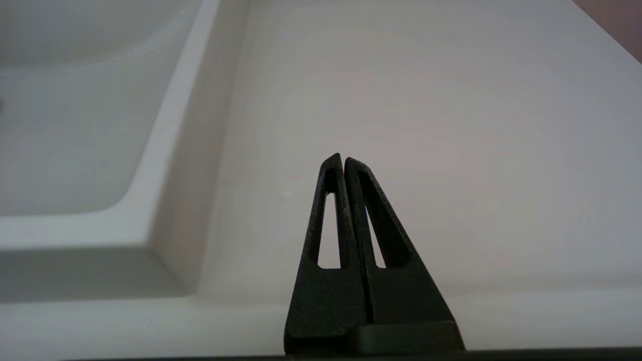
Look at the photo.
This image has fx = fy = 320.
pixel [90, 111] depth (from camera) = 30.9cm.
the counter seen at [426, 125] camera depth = 27.4cm.
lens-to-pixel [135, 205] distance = 14.7cm.
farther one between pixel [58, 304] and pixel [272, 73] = Pixel [272, 73].
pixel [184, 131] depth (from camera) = 17.9cm.
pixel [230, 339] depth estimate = 17.9cm.
